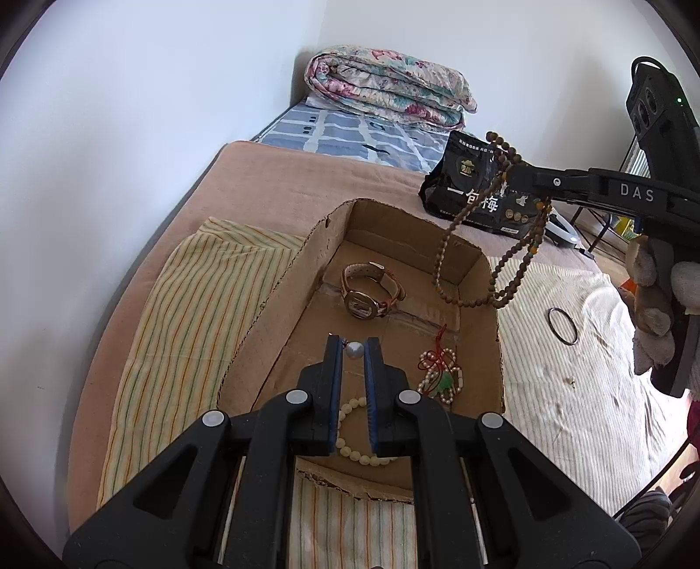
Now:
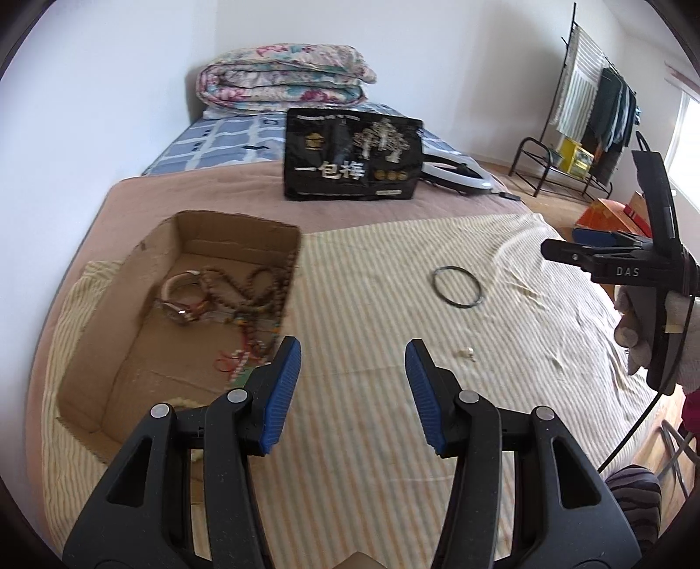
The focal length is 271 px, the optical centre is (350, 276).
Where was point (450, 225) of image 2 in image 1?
[552, 271]
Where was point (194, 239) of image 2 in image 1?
[364, 230]
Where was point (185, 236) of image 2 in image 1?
[355, 224]
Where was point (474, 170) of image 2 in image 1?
[561, 223]
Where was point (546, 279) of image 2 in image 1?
[612, 333]
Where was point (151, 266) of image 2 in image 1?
[325, 246]
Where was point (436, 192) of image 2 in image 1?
hidden
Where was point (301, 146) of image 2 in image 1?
[457, 169]
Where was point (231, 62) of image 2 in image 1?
[346, 56]
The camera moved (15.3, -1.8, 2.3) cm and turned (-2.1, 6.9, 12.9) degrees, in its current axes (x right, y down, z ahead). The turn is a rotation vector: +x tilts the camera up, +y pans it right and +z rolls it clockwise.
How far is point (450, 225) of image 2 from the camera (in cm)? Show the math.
Match in image 1: (552, 271)
Lens distortion: too large to triangulate
Depth by eye ≈ 42.5 cm
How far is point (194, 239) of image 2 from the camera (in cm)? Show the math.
Match in image 1: (364, 230)
Lens distortion: too large to triangulate
Depth by eye ≈ 28.4 cm
